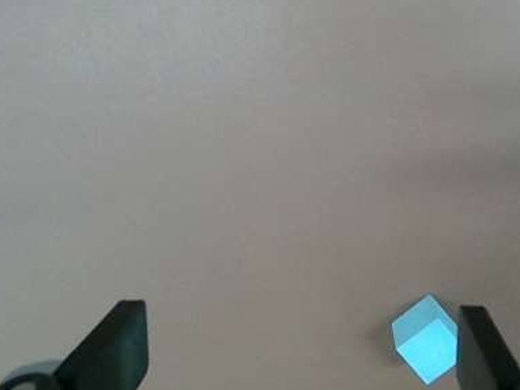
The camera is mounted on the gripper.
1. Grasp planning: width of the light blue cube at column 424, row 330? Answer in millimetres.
70
